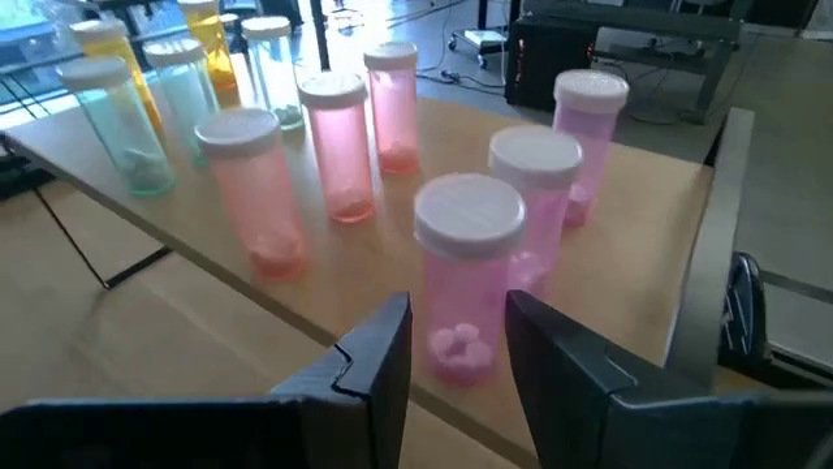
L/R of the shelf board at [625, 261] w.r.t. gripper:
right
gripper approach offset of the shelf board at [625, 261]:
0.066 meters
